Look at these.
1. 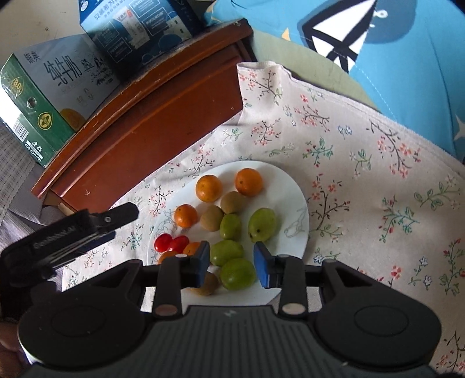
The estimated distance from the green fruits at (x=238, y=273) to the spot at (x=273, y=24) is 27 centimeters.
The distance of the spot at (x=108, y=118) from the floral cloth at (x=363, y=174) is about 35 centimeters.
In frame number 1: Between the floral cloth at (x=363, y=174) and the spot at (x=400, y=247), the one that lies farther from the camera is the floral cloth at (x=363, y=174).
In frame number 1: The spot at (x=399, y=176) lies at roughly 14 centimeters from the camera.
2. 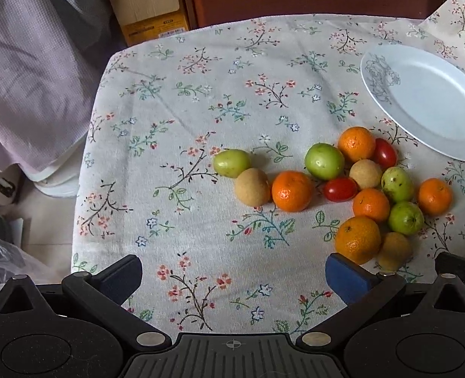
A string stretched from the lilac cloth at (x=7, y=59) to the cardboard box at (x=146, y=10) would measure 27 centimeters.
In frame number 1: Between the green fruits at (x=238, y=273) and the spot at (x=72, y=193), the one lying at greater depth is the spot at (x=72, y=193).
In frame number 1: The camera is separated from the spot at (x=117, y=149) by 33 centimeters.
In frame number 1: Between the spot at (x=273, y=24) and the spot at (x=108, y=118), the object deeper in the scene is the spot at (x=108, y=118).
